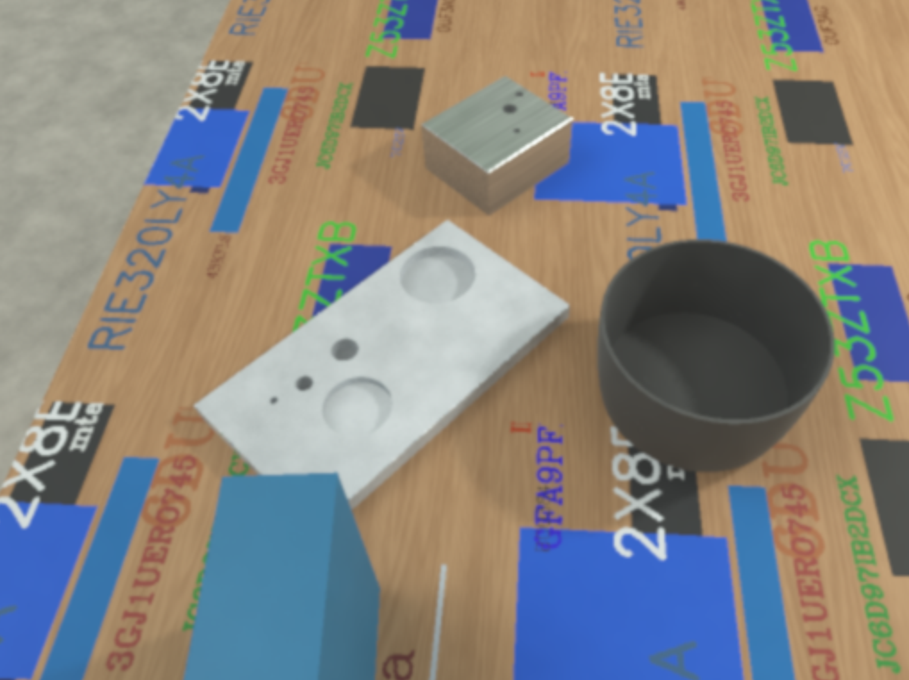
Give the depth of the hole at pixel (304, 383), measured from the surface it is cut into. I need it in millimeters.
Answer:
9
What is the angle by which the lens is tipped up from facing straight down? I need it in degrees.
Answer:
36
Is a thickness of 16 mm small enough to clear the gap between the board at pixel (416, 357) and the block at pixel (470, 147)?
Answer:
Yes
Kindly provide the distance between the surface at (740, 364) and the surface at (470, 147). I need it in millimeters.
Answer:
209
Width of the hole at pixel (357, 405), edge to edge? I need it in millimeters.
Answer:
36
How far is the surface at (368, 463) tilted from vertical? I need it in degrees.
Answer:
90
